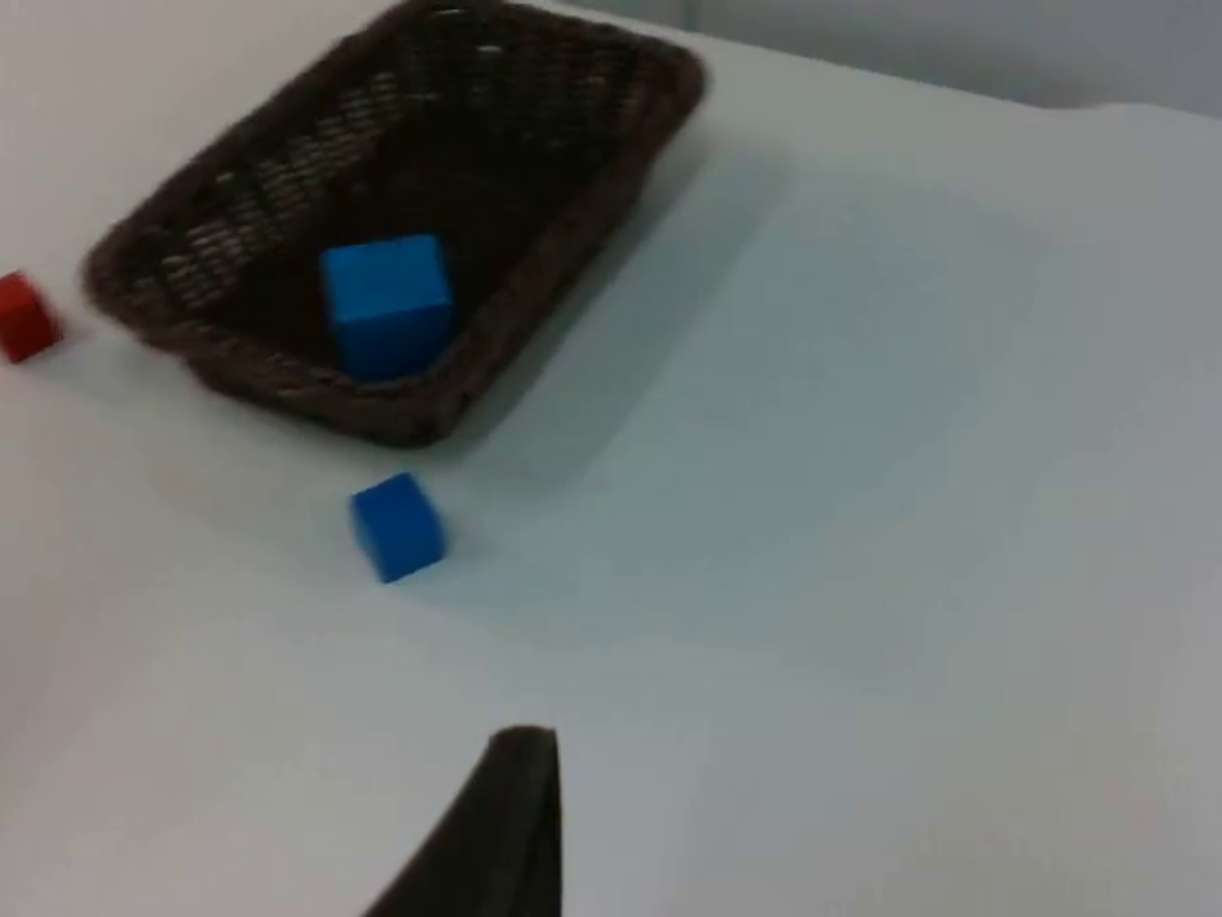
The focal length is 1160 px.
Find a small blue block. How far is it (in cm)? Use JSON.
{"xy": [401, 535], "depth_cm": 46.9}
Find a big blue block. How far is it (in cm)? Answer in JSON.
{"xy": [388, 287], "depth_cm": 50.5}
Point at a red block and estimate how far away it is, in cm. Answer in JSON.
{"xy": [31, 329], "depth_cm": 57.3}
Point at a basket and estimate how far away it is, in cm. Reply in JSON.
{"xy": [489, 125], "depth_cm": 68.2}
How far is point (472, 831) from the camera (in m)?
0.093
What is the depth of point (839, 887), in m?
0.393
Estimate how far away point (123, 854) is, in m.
0.407
